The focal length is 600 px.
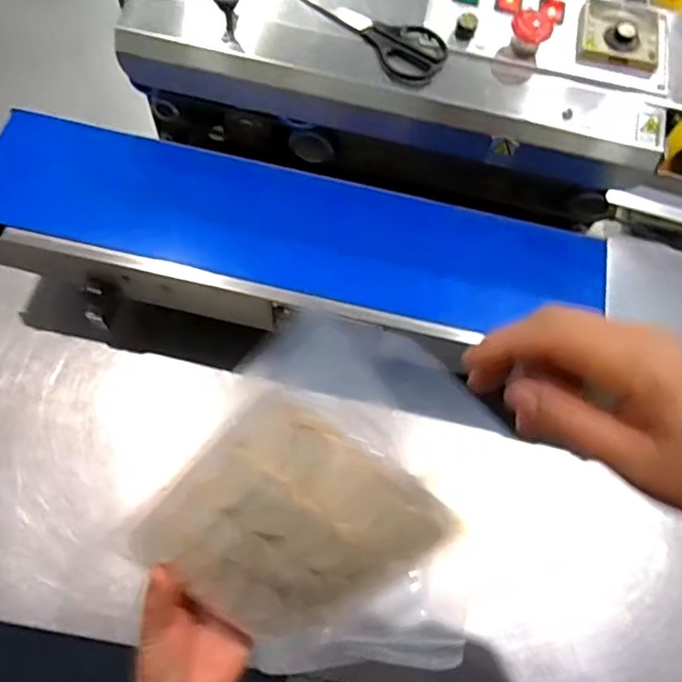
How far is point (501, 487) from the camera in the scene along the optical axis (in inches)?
25.61

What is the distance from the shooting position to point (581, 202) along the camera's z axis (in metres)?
0.621

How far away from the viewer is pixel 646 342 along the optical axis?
0.247 m

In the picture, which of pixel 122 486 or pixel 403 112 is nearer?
pixel 403 112

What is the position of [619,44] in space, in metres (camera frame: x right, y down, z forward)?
(0.253, -0.269, 0.546)

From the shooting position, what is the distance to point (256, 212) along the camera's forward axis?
622mm

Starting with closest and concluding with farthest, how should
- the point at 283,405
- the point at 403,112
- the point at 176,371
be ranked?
the point at 283,405 → the point at 403,112 → the point at 176,371

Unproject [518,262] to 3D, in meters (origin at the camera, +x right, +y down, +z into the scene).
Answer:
(0.174, -0.077, 0.596)

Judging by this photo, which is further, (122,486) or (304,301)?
(122,486)

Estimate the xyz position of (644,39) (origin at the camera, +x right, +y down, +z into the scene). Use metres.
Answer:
(0.275, -0.274, 0.547)

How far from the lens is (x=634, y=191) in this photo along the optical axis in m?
0.588

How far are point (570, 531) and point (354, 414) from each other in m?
0.256

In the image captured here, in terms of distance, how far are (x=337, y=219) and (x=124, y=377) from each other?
299mm

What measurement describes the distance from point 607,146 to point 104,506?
605mm

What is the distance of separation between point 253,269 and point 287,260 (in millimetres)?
36

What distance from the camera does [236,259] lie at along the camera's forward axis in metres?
0.623

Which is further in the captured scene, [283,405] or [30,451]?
[30,451]

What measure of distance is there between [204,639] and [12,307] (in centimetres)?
47.3

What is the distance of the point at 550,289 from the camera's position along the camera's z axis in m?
0.589

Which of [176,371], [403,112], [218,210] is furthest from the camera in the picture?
[176,371]

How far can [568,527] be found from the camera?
25.40 inches

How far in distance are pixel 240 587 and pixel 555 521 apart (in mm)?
390

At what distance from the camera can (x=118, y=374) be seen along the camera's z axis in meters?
0.683
